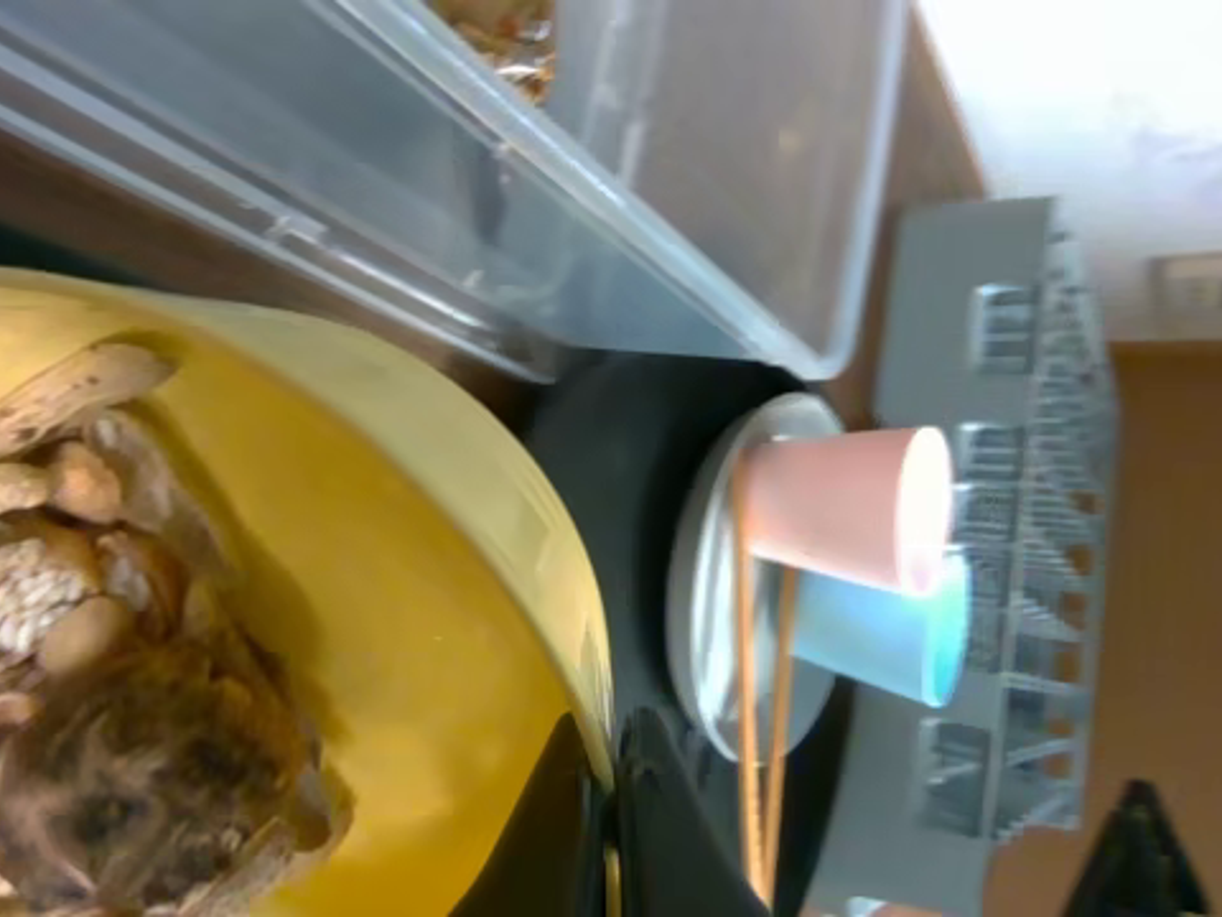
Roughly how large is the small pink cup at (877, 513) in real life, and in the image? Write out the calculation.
Real span ≈ 9.1 cm
Edge pixels: (747, 522), (951, 509)
Apparent span = √((951 − 747)² + (522 − 509)²) = 204 px
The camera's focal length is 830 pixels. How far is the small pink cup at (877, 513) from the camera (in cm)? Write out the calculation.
Distance from the camera = focal length × real span ÷ apparent span = 830 × 9.1 ÷ 204 = 37.0 cm
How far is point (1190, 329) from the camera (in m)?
1.030
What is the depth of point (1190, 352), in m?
0.983
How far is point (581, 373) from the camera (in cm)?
30.3
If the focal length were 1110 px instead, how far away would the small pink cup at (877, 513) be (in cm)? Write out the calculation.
Distance from the camera = focal length × real span ÷ apparent span = 1110 × 9.1 ÷ 204 = 49.5 cm
